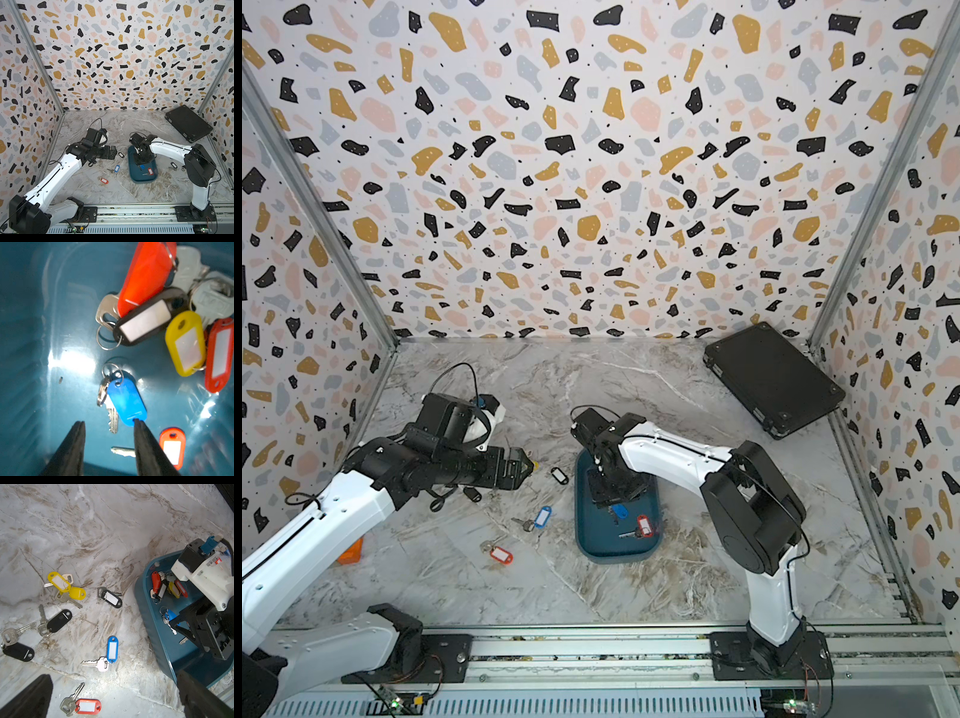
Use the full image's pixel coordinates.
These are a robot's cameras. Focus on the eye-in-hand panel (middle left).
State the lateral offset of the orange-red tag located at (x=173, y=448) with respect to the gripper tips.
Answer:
Right: 5.5 centimeters
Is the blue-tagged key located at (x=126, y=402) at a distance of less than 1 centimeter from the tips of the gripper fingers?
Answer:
Nope
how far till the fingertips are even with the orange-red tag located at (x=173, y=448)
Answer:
1.6 centimeters
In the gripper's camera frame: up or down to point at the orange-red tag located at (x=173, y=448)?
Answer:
Down
